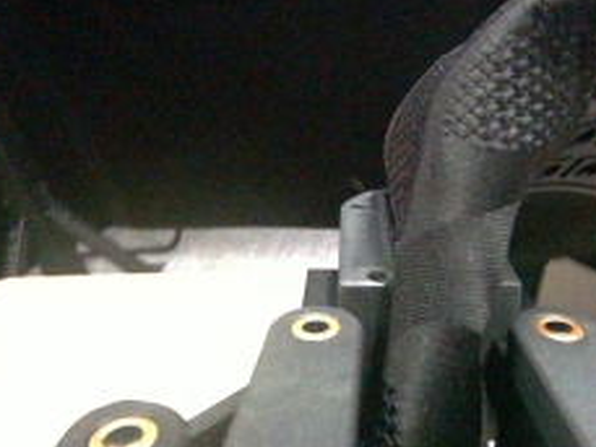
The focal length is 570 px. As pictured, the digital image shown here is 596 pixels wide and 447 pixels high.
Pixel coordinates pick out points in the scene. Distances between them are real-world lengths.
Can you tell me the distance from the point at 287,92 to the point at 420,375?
1.286 m

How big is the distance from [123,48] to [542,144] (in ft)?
4.527

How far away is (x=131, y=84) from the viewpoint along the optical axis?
1374 millimetres

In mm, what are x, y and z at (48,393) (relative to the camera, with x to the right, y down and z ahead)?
(-193, 133, 458)

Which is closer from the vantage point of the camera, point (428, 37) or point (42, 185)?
point (428, 37)

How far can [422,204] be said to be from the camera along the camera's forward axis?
0.077 m

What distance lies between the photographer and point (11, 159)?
132.5cm

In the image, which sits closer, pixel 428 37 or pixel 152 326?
pixel 152 326

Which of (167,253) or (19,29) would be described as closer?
(19,29)

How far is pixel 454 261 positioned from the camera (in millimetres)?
75

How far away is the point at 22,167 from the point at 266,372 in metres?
1.438

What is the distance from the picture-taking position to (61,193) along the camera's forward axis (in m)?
1.456

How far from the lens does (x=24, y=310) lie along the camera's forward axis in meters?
0.567

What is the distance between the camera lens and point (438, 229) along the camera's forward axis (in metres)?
0.076

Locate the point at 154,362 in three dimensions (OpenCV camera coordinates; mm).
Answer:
(-113, 111, 463)

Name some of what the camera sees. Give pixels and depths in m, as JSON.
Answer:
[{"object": "garment", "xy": [443, 300], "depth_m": 0.074}]

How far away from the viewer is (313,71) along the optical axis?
1274mm

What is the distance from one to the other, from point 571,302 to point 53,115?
1.452 m
